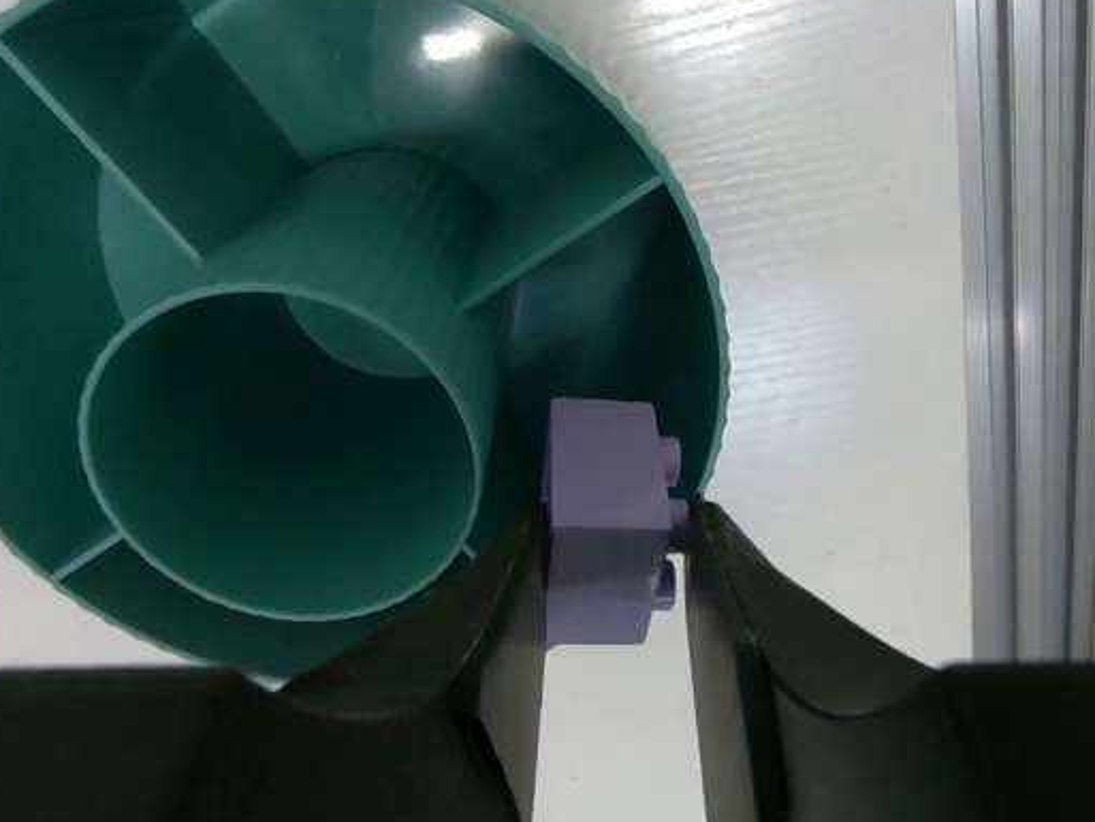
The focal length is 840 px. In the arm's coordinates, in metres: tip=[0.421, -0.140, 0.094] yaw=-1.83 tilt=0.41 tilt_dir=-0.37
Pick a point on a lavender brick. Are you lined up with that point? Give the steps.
Lavender brick: pixel (607, 524)
Going straight down, the gripper lands at: (616, 516)
Gap right in the image: about -0.002 m
Gap up in the image: about 0.008 m
Image right, in the arm's axes = (cos(yaw), sin(yaw)) = (cos(-1.83), sin(-1.83)) = (-0.256, -0.967)
Image up, in the arm's axes = (-sin(yaw), cos(yaw)) = (0.967, -0.256)
Move = gap right * image right + gap up * image up = -0.002 * (-0.256, -0.967) + 0.008 * (0.967, -0.256) = (0.008, 0.000) m
New position = tip + move = (0.421, -0.140) + (0.008, 0.000) = (0.429, -0.140) m
Distance to move = sqrt(0.008^2 + 0.000^2) = 0.008 m
Lined up (within 0.02 m)? 0.008 < 0.02, so yes
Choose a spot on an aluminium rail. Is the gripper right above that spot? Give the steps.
Aluminium rail: pixel (1034, 257)
Going straight down, the gripper lands at: (616, 516)
Gap right in the image: about 0.140 m
Gap up in the image: about 0.005 m
Image right, in the arm's axes = (cos(yaw), sin(yaw)) = (cos(-1.83), sin(-1.83)) = (-0.256, -0.967)
Image up, in the arm's axes = (-sin(yaw), cos(yaw)) = (0.967, -0.256)
Move = gap right * image right + gap up * image up = 0.140 * (-0.256, -0.967) + 0.005 * (0.967, -0.256) = (-0.031, -0.137) m
New position = tip + move = (0.421, -0.140) + (-0.031, -0.137) = (0.390, -0.277) m
Distance to move = sqrt((-0.031)^2 + (-0.137)^2) = 0.140 m
Lined up (within 0.02 m)? 0.140 >= 0.02, so no
